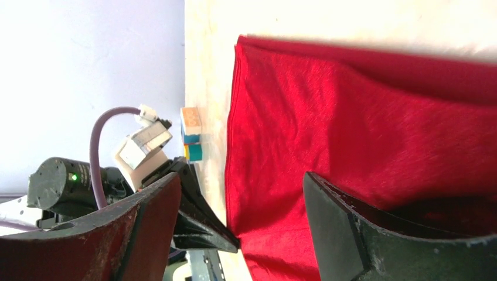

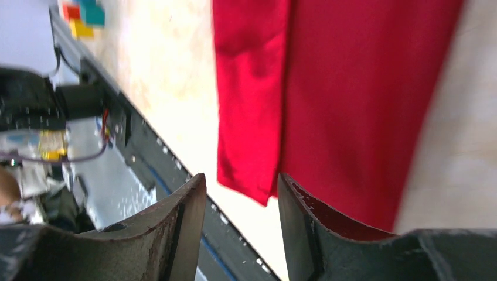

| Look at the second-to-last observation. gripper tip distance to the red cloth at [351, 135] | 6.5 centimetres |
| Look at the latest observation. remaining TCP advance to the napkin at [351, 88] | 4.0 centimetres |
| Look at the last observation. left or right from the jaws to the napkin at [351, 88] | right |
